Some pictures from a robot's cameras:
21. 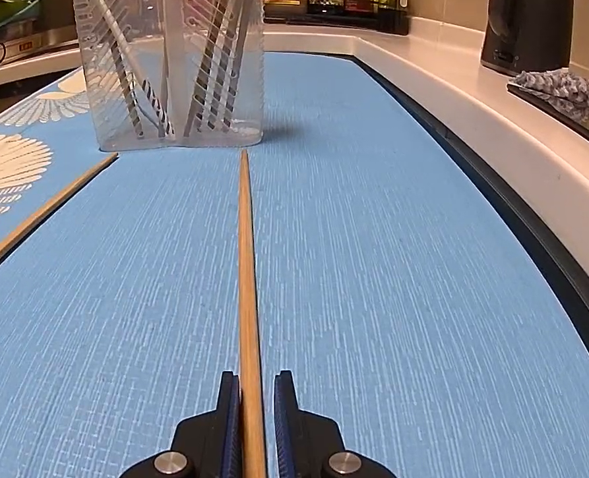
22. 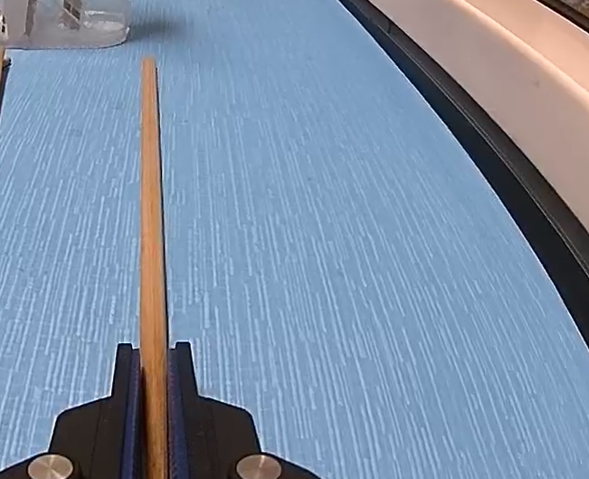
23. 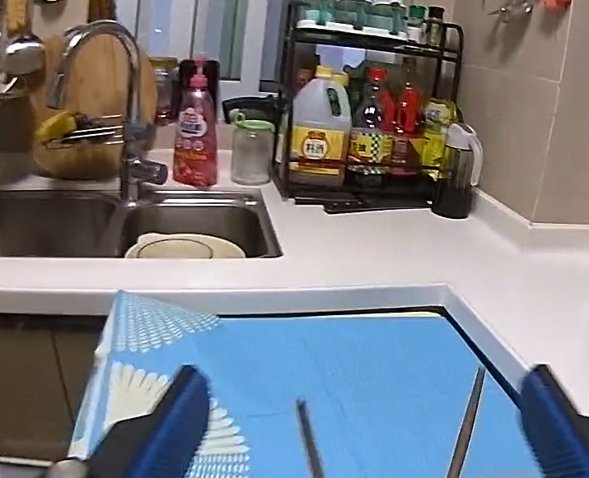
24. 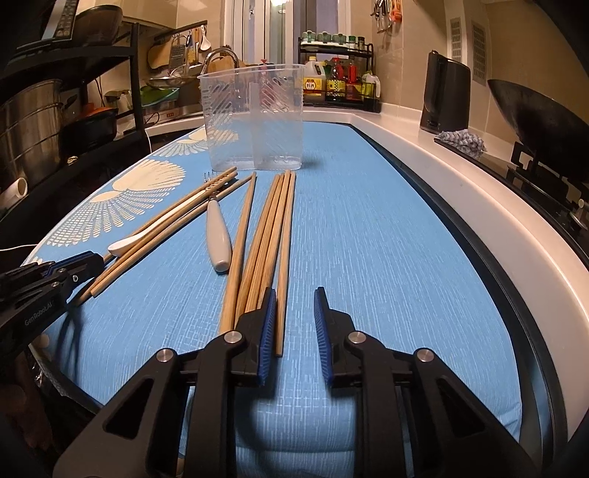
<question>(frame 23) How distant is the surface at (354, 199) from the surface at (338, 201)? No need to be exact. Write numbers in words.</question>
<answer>four centimetres</answer>
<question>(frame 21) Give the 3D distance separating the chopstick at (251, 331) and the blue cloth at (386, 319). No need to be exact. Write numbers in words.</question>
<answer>five centimetres</answer>
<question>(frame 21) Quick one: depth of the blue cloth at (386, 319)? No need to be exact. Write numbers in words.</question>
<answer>sixteen centimetres</answer>
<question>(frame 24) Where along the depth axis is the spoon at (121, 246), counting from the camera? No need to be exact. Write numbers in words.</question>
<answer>fifteen centimetres</answer>
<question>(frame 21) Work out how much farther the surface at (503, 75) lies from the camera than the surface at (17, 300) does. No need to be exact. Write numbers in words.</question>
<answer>thirty-six centimetres</answer>
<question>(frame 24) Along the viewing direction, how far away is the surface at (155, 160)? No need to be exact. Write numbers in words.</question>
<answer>thirty-seven centimetres</answer>
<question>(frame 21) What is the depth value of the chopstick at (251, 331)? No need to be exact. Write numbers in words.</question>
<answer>fifteen centimetres</answer>
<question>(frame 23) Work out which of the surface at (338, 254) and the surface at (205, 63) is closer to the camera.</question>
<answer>the surface at (338, 254)</answer>
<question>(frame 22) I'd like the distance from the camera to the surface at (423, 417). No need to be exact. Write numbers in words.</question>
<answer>thirteen centimetres</answer>
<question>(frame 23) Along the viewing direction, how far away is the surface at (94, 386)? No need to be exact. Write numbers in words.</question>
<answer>fifty centimetres</answer>
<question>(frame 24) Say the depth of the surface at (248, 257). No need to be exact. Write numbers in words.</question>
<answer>sixteen centimetres</answer>
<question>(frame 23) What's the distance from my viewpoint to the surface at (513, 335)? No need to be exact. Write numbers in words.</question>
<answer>sixty centimetres</answer>
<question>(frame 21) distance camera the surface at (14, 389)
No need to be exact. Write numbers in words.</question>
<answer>eleven centimetres</answer>
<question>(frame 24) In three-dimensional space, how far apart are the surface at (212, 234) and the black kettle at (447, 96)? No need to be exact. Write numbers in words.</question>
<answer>sixty-four centimetres</answer>
